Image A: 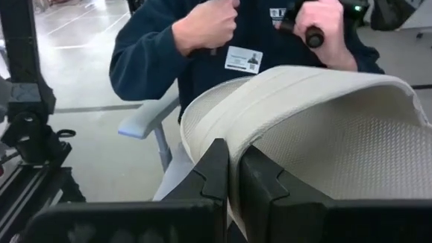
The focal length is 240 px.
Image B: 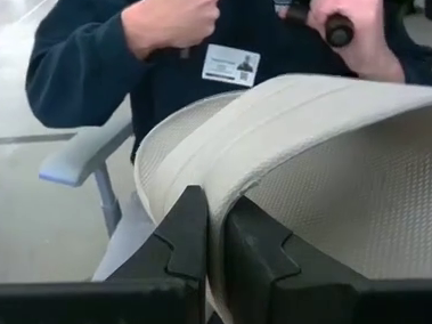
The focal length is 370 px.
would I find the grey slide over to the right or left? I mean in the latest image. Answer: Right
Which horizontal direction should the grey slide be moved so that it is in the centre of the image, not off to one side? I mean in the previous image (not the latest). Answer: Left
